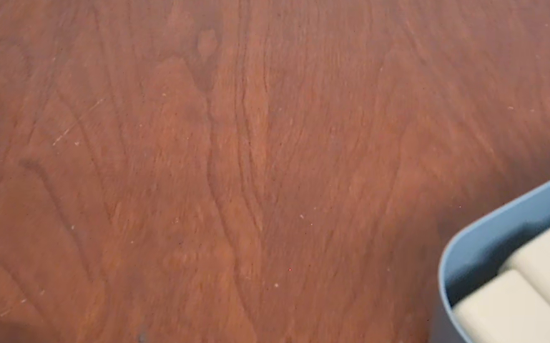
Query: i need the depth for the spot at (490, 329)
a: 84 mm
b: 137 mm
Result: b
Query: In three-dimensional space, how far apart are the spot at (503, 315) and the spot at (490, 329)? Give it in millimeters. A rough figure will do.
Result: 6 mm
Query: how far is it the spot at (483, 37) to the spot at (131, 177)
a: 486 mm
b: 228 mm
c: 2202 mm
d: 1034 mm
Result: b
